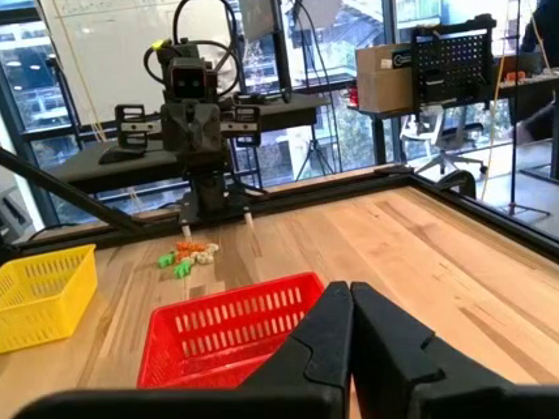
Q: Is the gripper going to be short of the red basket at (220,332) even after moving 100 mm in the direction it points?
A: Yes.
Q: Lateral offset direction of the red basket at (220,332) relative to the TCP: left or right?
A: I'm going with left.
